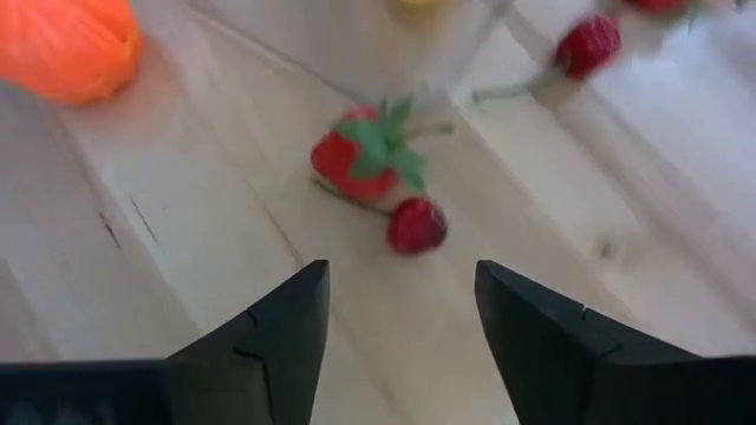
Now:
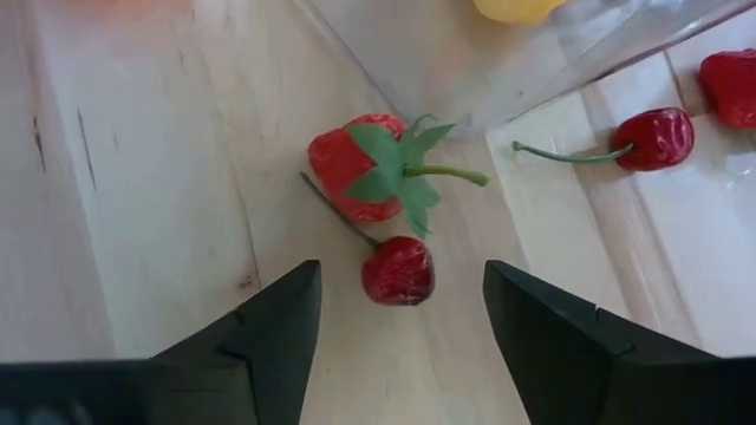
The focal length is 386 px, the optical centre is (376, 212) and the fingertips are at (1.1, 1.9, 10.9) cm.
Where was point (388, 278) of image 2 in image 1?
[406, 234]
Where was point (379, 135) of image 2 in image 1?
[359, 123]
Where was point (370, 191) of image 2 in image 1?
[367, 169]
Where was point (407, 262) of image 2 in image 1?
[418, 217]
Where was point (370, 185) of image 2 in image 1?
[365, 165]
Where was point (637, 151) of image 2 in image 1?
[577, 61]
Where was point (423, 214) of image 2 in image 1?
[417, 174]
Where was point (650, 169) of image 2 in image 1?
[594, 71]
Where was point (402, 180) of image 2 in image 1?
[389, 152]
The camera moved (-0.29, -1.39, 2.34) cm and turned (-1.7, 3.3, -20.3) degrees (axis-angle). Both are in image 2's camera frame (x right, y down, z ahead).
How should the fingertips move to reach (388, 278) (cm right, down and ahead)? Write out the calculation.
Match in image 1: (406, 234)
Lens distortion: small
With the camera's turn undone = (406, 234) rotated by (1.7, -3.3, 20.3) degrees = (377, 228)
Parallax in y = 228 - 278 = -50 px
Pixels from centre = 228 - 212 = 16 px
Depth = (focal length · move down - pixels from centre · move ahead) / parallax = (386 · (-1.39) - 16 · 2.34) / (-50) = (-536.54 - 37.44) / (-50) = -573.98 / (-50) = 11.5 cm
Right of the camera = (x - centre x) · depth / focal length = (388 - 376) · 11.5 / 386 = 0.4 cm
Down from the camera = (y - centre y) · depth / focal length = (278 - 212) · 11.5 / 386 = 2.0 cm
Offset = (right, down, depth) - fingertips = (0.4, 2.0, 11.5) - (1.1, 1.9, 10.9) = (-0.7, 0.1, 0.6) cm
Is that point where the fingertips would close? maybe
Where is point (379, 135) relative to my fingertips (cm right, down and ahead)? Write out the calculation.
Match in image 1: (359, 123)
Lens distortion: small
With the camera's turn undone = (359, 123) rotated by (1.7, -3.3, 20.3) degrees = (371, 107)
Parallax in y = 107 - 135 = -28 px
Pixels from centre = 107 - 212 = -105 px
Depth = (focal length · move down - pixels from centre · move ahead) / parallax = (386 · (-1.39) - (-105) · 2.34) / (-28) = (-536.54 - (-245.7)) / (-28) = -290.84 / (-28) = 10.4 cm
Right of the camera = (x - centre x) · depth / focal length = (379 - 376) · 10.4 / 386 = 0.1 cm
Down from the camera = (y - centre y) · depth / focal length = (135 - 212) · 10.4 / 386 = -2.1 cm
Offset = (right, down, depth) - fingertips = (0.1, -2.1, 10.4) - (1.1, 1.9, 10.9) = (-1.0, -4.0, -0.5) cm
Is that point where the fingertips would close? no
